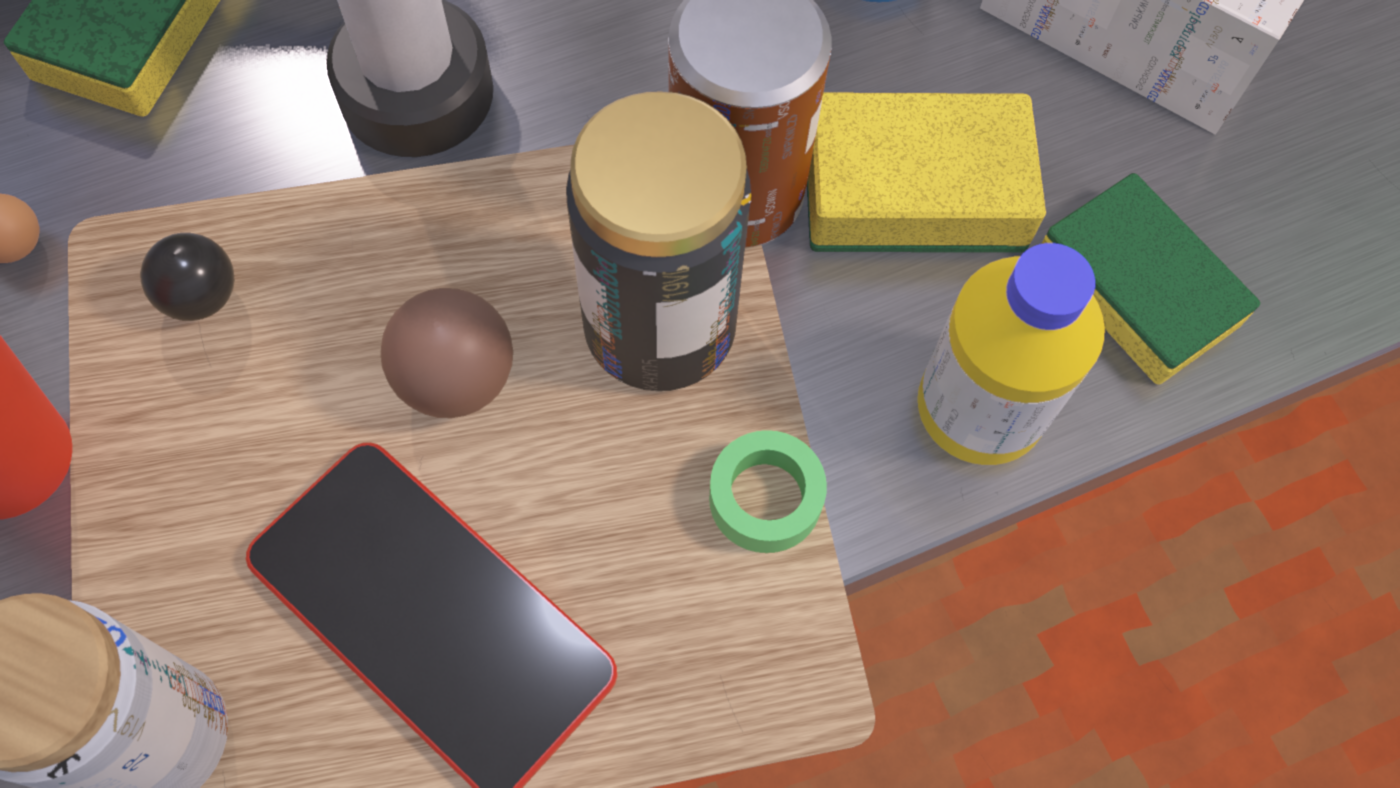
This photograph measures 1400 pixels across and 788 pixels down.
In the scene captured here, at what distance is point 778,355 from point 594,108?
162 mm

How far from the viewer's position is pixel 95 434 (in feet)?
1.93

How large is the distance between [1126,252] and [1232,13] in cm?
11.7

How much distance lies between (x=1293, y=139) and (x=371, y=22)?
1.480ft

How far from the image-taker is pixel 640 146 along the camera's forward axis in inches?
19.24

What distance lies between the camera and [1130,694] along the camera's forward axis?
1452 millimetres

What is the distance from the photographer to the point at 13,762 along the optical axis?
0.41 m

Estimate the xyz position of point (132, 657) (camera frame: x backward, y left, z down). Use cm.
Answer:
(-44.3, 19.0, 8.8)

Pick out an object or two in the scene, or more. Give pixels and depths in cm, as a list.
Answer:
- sponge [1154, 278]: 60.3 cm
- ball [187, 276]: 57.8 cm

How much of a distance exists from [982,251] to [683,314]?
0.592 feet

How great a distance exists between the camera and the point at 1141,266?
0.60 m

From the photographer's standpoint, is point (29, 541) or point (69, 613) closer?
point (69, 613)

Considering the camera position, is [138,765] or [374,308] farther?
[374,308]

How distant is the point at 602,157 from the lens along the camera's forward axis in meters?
0.49

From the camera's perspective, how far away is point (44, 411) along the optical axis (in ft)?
1.80

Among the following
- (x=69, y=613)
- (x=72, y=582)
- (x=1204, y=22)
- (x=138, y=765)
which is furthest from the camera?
(x=1204, y=22)

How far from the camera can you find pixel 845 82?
2.201 feet

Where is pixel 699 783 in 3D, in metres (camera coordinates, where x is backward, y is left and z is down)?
(-1.405, 0.001, 0.414)
